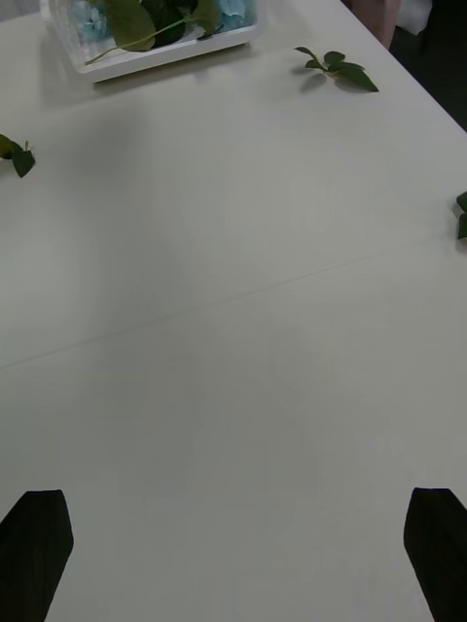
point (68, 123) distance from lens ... 654 mm
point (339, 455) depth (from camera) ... 357 mm
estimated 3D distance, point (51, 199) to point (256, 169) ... 308 mm
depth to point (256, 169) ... 550 mm
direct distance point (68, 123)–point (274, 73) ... 369 mm
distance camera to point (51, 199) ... 567 mm
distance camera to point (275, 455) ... 363 mm
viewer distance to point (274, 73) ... 662 mm
